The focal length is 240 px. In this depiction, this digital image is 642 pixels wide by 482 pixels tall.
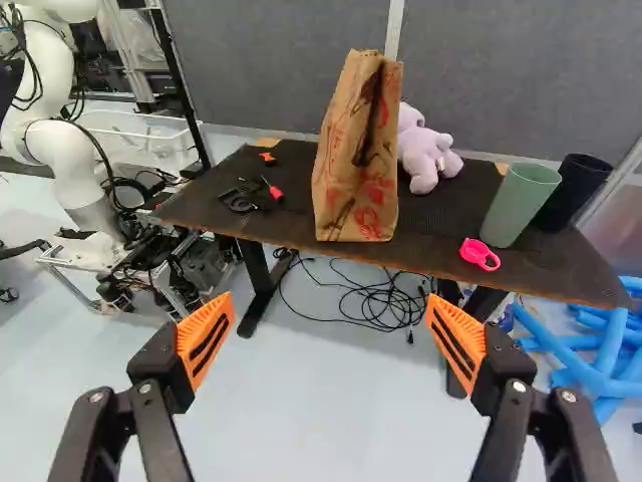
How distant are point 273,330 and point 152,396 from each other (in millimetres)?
1037

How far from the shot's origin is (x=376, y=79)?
36.2 centimetres

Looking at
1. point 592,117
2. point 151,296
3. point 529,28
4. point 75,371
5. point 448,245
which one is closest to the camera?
point 448,245

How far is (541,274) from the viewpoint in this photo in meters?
0.481

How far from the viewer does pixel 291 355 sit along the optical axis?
993 millimetres

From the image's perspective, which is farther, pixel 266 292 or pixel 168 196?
pixel 266 292

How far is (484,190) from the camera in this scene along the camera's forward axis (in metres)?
0.725

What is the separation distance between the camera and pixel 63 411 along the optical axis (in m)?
0.833

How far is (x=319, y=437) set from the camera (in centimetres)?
79.4

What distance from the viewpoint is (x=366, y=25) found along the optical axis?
0.759 m

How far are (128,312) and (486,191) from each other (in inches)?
59.44

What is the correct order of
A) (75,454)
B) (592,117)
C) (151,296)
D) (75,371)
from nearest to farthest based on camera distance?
(75,454) → (592,117) → (75,371) → (151,296)

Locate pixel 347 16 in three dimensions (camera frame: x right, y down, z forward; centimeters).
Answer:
(5.5, -75.3, 75.5)

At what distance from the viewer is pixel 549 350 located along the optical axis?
3.013ft

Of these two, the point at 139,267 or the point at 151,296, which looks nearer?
the point at 139,267

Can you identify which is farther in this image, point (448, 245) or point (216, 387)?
point (216, 387)

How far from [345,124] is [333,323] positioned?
0.881m

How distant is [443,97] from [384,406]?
110.7 centimetres

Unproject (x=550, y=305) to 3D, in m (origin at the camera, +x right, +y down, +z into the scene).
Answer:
(1.059, 0.266, 1.135)

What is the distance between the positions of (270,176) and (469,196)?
614 mm

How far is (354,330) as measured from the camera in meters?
1.074

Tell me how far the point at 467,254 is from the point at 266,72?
0.983 m

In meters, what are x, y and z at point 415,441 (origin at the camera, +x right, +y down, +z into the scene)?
(0.282, 0.631, 0.783)
